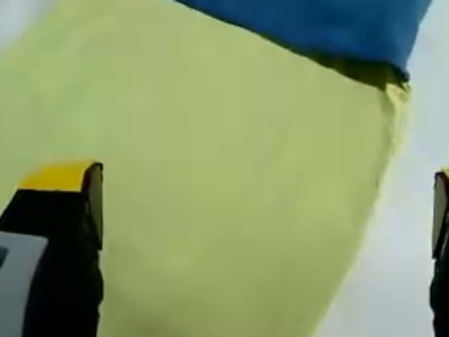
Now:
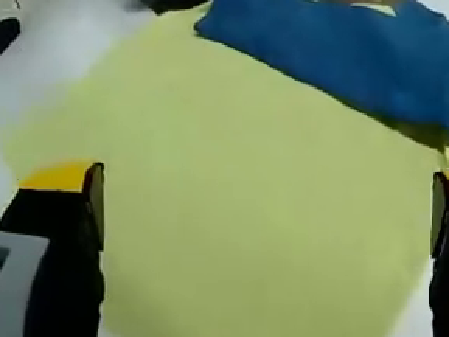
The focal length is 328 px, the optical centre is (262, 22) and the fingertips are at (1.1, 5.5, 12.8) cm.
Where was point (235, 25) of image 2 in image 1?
out of view
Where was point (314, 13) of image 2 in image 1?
out of view
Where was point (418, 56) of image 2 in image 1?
out of view
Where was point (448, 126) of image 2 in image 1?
[389, 63]
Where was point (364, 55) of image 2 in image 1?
out of view
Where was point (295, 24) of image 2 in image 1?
out of view
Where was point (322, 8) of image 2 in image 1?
out of view
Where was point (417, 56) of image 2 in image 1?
out of view
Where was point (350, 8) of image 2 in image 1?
out of view
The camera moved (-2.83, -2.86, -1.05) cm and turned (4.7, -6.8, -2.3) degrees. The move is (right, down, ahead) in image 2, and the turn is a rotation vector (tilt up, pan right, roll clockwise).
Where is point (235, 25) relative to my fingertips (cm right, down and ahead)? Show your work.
Match in image 1: out of view, so can't triangulate
Depth by eye ≈ 35.3 cm
Right of the camera = (x - centre x) × depth / focal length = (235 - 262) × 35.3 / 328 = -2.9 cm
Down from the camera = (y - centre y) × depth / focal length = (25 - 22) × 35.3 / 328 = 0.3 cm
Offset = (right, down, depth) - fingertips = (-2.9, 0.3, 35.3) - (1.1, 5.5, 12.8) = (-4.0, -5.2, 22.5) cm
Is that point where the fingertips would close? no
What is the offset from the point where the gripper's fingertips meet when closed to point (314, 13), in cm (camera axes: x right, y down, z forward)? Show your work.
Match in image 1: out of view, so can't triangulate
Depth by eye ≈ 35.1 cm
Right of the camera = (x - centre x) × depth / focal length = (314 - 262) × 35.1 / 328 = 5.6 cm
Down from the camera = (y - centre y) × depth / focal length = (13 - 22) × 35.1 / 328 = -1.0 cm
Offset = (right, down, depth) - fingertips = (5.6, -1.0, 35.1) - (1.1, 5.5, 12.8) = (4.5, -6.5, 22.3) cm
Is that point where the fingertips would close? no
